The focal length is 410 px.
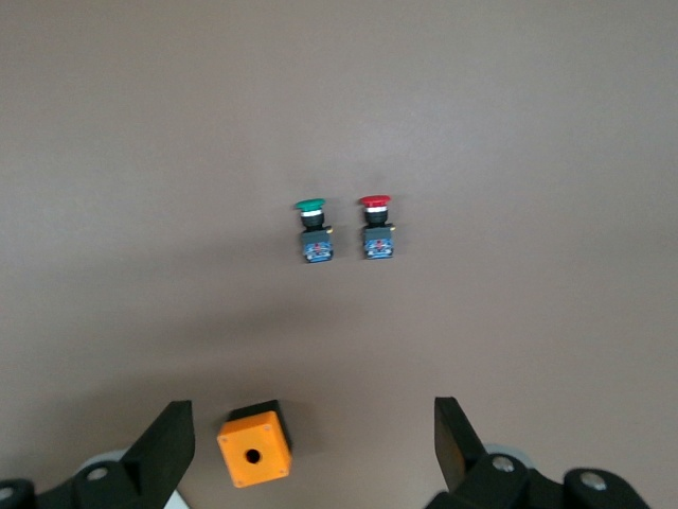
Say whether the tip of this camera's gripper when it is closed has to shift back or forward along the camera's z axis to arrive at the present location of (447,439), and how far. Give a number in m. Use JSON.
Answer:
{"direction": "back", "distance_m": 0.032}

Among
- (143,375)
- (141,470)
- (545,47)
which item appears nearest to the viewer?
(141,470)

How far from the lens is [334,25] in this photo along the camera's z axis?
0.494 meters

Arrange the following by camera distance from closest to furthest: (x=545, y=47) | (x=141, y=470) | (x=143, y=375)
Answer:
(x=141, y=470) → (x=545, y=47) → (x=143, y=375)

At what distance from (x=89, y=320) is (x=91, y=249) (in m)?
0.102

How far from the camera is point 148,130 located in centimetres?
52.1

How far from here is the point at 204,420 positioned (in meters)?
0.596

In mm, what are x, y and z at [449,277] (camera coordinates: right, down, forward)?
(145, 28, 551)

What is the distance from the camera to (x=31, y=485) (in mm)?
103

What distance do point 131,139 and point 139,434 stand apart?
1.382 feet

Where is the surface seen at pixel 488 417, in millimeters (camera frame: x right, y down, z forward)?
(213, 232, 588)

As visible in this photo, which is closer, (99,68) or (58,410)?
(99,68)

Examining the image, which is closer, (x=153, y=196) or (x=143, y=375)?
(x=153, y=196)

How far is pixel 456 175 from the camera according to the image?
1.726 ft

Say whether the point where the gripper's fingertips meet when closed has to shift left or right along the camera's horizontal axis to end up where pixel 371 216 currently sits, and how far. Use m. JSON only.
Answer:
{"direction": "right", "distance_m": 0.048}

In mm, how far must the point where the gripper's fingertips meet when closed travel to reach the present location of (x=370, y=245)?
363

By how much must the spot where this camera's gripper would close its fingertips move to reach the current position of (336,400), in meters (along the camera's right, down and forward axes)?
(0.003, 0.147, 0.423)

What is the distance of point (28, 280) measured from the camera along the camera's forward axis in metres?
0.559

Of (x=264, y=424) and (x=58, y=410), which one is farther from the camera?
(x=58, y=410)

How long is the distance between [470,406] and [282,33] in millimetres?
558

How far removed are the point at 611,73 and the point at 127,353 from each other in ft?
2.417

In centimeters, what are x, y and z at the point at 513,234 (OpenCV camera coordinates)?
(22.6, -2.8, 53.9)

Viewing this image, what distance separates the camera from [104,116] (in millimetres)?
518

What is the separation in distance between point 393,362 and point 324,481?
21.7 cm

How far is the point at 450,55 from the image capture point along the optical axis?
0.499m

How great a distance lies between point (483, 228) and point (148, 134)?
1.476ft

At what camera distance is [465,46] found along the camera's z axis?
497 mm
